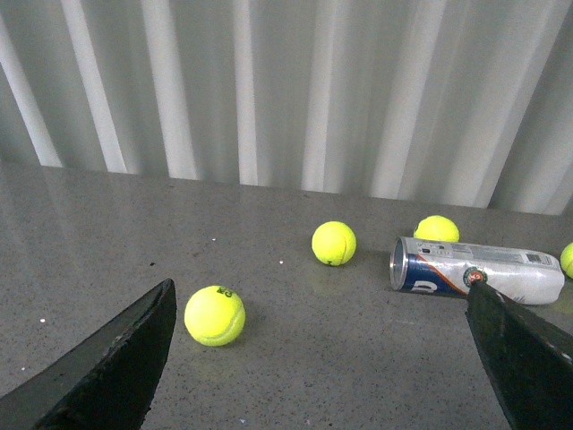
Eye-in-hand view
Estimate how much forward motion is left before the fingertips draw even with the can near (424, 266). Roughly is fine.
Roughly 12 inches ahead of the tips.
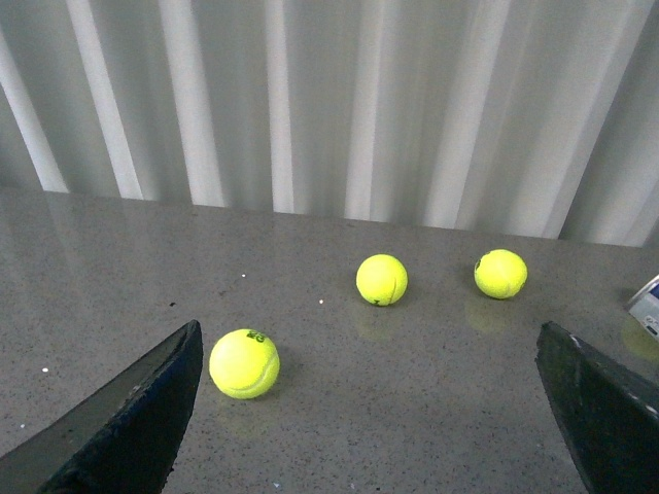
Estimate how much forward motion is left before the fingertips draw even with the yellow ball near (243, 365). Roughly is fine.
Roughly 8 inches ahead of the tips.
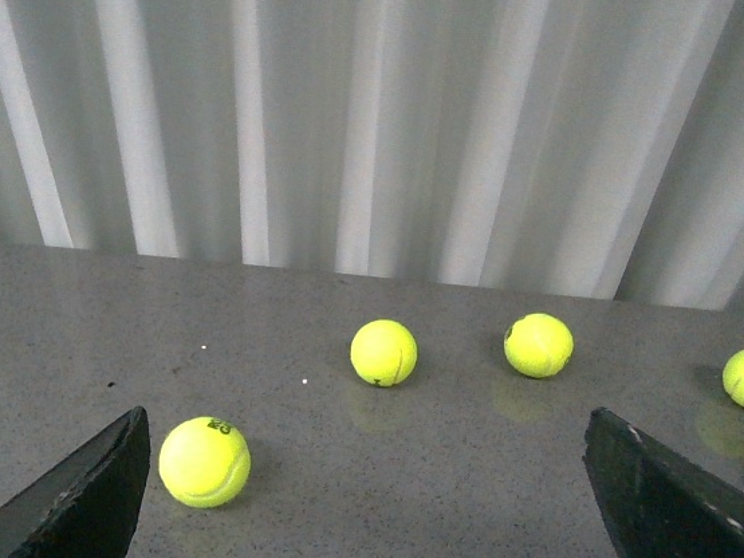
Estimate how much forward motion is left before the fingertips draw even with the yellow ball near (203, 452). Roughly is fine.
Roughly 8 inches ahead of the tips.
